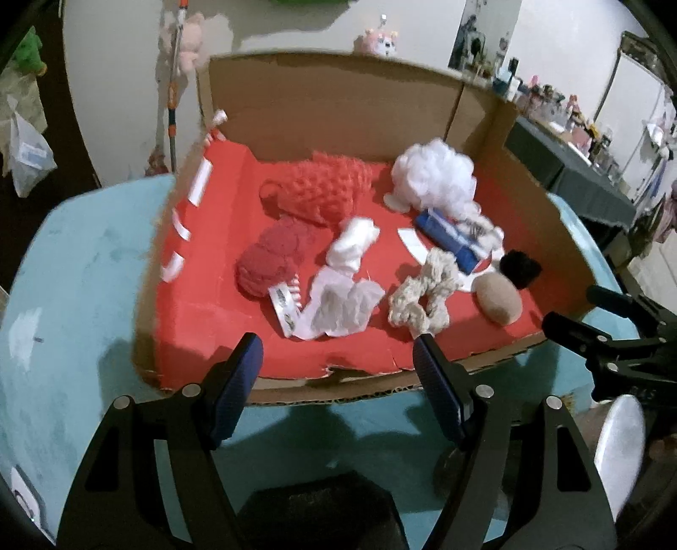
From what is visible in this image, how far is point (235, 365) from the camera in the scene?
85 mm

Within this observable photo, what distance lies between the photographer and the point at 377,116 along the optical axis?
0.843ft

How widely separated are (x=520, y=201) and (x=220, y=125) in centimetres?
35.5

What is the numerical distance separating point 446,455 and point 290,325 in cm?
14.3

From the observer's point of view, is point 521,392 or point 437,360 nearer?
point 437,360

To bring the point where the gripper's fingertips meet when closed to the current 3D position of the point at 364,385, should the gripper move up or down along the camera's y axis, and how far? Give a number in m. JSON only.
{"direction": "down", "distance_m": 0.028}

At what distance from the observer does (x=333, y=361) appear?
16.1 cm

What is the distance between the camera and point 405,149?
29.7 centimetres

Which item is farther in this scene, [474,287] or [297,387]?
[474,287]

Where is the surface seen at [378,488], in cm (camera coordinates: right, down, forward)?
(2.6, 13.5, 11.8)

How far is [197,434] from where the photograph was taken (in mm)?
53

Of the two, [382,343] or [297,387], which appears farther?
[382,343]

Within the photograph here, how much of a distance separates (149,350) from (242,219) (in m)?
0.145

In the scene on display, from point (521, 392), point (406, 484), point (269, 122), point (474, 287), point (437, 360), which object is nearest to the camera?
point (437, 360)

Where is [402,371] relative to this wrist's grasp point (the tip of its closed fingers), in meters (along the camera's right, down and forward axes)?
(0.041, 0.029, 0.021)

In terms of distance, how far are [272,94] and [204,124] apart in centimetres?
7.6

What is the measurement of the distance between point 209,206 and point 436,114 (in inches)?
10.59

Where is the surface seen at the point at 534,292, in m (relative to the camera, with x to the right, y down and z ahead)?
(0.212, 0.024, 0.220)

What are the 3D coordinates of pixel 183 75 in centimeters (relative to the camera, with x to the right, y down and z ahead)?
(-57.8, -73.7, 65.4)

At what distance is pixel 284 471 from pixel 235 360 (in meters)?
0.094

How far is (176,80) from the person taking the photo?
0.622 meters

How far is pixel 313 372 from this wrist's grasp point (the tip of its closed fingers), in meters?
0.035

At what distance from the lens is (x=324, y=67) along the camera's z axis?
0.664 ft

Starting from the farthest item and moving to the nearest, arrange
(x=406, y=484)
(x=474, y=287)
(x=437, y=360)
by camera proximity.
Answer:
(x=474, y=287)
(x=406, y=484)
(x=437, y=360)

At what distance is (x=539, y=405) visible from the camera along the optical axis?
60 millimetres

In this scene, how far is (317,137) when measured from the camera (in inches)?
10.66

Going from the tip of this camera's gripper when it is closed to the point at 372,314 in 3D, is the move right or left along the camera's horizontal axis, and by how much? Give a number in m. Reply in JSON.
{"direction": "right", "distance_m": 0.026}
